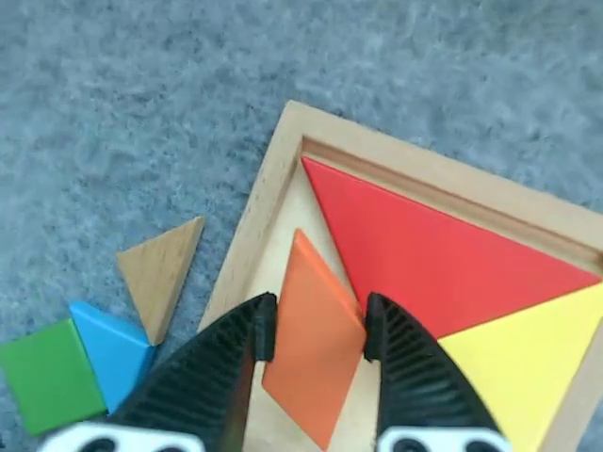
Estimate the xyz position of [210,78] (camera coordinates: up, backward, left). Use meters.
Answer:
(0.051, -0.147, 0.035)

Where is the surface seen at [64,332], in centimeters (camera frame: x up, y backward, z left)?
(-3.7, -14.9, 8.7)

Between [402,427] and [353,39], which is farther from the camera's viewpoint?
[353,39]

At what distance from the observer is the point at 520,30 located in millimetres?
130

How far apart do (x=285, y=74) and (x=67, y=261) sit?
0.344 ft

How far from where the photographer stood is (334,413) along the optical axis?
128mm

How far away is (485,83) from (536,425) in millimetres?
103

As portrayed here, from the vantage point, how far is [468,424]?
0.078 meters

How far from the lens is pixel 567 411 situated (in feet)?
0.400

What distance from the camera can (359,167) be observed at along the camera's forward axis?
133 mm

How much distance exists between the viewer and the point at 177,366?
91 millimetres

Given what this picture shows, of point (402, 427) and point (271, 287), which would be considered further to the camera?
point (271, 287)

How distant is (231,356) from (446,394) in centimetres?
4.6

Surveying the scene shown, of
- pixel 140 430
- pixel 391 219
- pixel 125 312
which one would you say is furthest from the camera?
pixel 125 312

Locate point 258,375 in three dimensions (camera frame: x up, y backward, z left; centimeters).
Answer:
(-5.1, -14.5, 1.8)

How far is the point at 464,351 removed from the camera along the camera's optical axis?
0.126 m

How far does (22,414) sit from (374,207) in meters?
0.146

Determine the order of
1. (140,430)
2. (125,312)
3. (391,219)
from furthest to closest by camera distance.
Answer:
(125,312) → (391,219) → (140,430)

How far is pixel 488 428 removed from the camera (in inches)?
3.02

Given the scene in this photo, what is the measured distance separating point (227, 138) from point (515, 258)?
0.099 metres

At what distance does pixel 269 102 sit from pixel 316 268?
0.202 ft

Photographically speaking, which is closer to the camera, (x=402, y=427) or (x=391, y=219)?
(x=402, y=427)

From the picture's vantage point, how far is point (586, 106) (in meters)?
0.127
